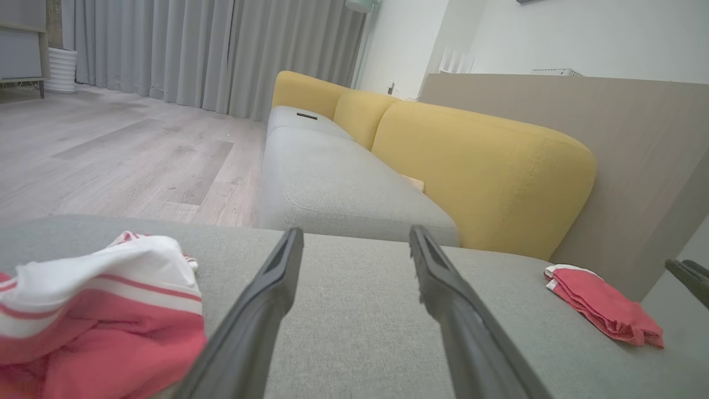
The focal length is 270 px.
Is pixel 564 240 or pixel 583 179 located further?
pixel 564 240

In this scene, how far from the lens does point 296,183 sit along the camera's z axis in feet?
2.446

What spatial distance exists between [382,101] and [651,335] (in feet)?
5.453

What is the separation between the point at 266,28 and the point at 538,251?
3566 millimetres

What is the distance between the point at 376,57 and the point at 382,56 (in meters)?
0.169

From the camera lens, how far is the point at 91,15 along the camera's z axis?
2.578 meters

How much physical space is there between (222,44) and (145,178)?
2.547m

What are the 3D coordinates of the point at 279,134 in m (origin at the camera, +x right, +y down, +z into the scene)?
(-0.369, -0.383, 1.334)

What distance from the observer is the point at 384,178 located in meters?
0.970

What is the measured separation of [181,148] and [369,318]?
194.0 cm

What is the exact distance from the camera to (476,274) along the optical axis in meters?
0.467

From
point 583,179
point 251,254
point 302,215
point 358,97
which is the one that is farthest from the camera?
point 358,97

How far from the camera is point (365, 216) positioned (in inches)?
27.68

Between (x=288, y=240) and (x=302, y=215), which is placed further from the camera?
(x=302, y=215)

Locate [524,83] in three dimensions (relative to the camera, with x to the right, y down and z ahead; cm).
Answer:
(71.9, -54.5, 112.2)

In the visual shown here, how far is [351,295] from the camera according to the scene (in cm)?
32.9

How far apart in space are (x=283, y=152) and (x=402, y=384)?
926mm

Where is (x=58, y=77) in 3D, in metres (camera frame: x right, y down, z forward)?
(-2.541, -1.158, 2.154)

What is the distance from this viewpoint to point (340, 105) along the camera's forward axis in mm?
2615

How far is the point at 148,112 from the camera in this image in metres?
2.394

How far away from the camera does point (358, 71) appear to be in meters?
3.323

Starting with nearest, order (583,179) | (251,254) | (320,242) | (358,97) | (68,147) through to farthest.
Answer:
(251,254)
(320,242)
(583,179)
(68,147)
(358,97)

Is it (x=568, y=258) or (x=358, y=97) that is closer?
(x=568, y=258)
